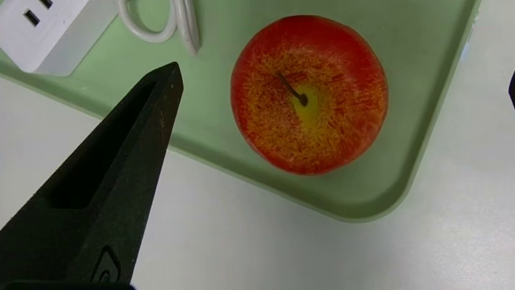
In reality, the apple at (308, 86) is 7 cm wide.
